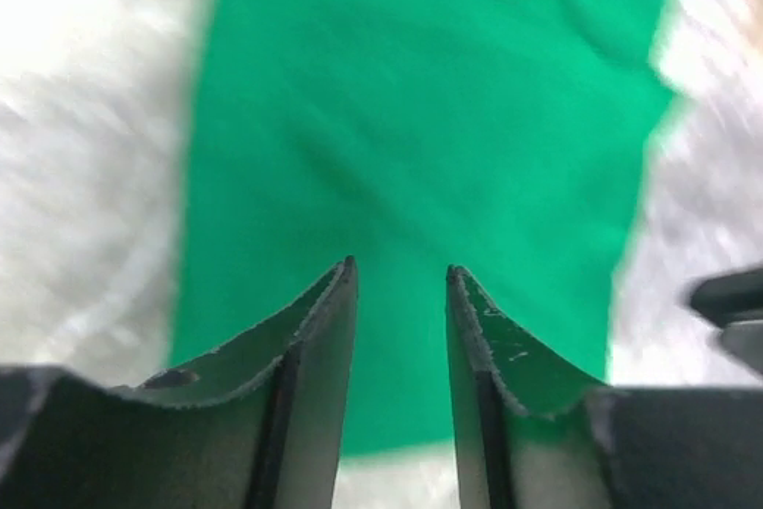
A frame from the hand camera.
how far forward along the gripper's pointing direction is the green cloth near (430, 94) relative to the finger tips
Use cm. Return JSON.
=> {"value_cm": 11.0}
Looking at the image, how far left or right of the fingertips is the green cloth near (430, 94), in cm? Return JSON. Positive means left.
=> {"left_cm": -0.7}
